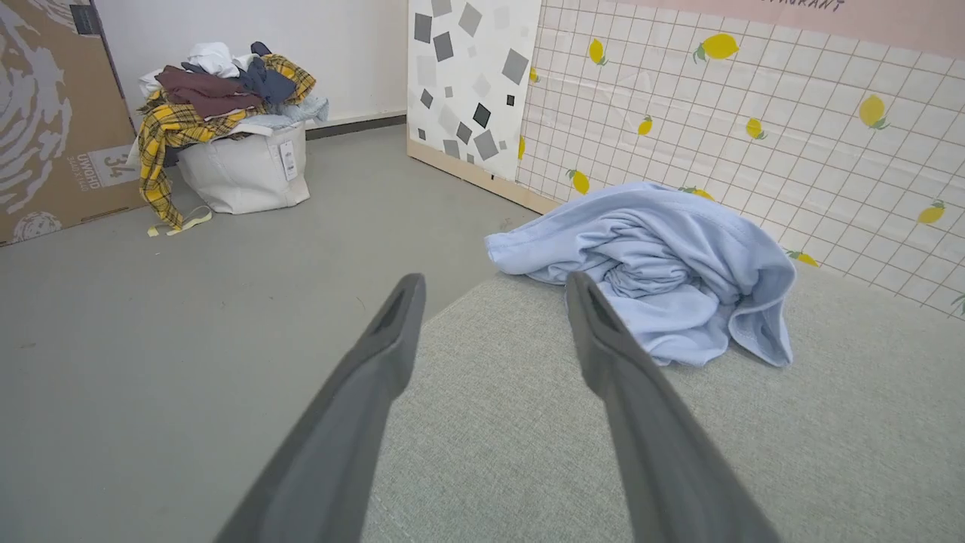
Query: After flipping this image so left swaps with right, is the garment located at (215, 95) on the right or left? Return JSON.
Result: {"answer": "right"}
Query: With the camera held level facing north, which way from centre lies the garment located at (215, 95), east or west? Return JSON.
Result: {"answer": "west"}
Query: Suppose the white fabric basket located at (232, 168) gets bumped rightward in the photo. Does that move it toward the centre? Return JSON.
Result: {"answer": "yes"}
